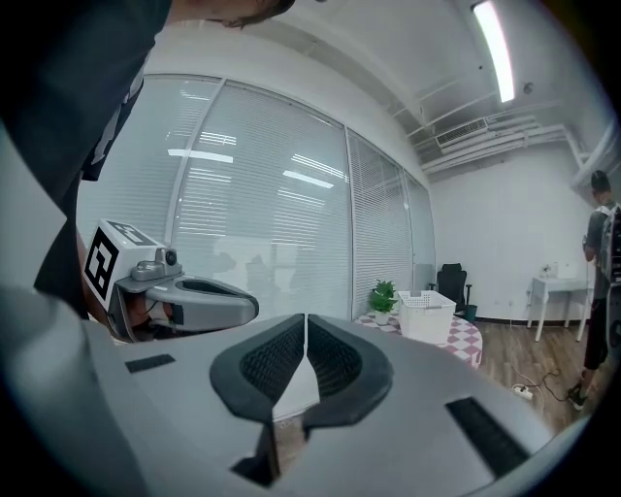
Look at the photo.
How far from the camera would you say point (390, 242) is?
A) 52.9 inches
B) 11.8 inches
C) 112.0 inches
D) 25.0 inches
A
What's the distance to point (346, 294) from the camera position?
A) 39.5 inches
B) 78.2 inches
A
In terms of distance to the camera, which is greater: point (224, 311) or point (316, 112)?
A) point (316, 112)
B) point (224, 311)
A
